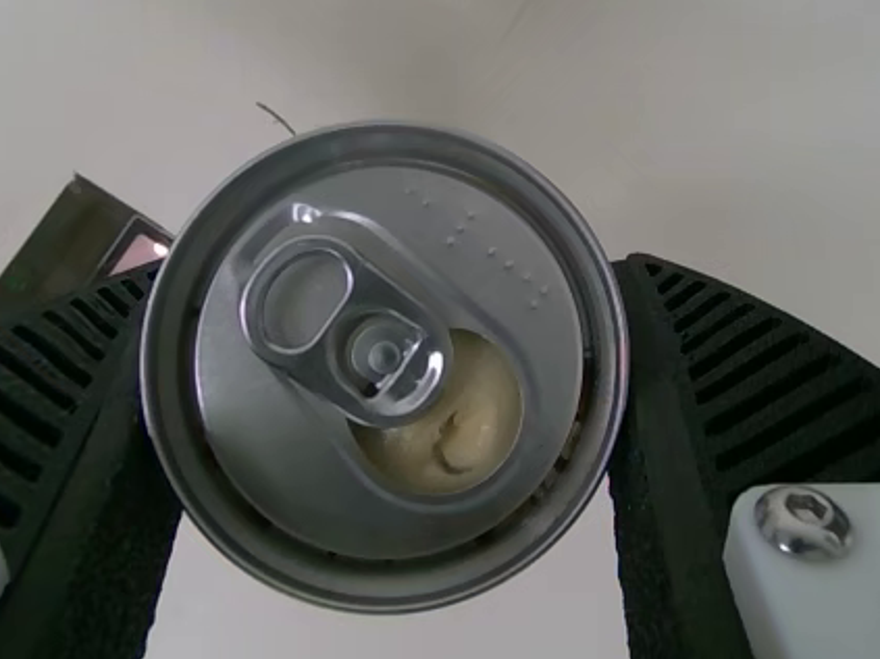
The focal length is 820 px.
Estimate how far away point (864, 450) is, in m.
0.08
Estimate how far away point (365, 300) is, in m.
0.09
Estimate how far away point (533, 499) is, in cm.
9.2
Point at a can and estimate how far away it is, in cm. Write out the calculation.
Pixel: (383, 352)
Endpoints: (384, 123), (384, 610)
Size in pixels = 610 - 123 = 487 px
Physical size: about 5.4 cm
Distance from the camera = focal length * physical size / size in pixels = 820 * 5.4 / 487 = 9.1 cm
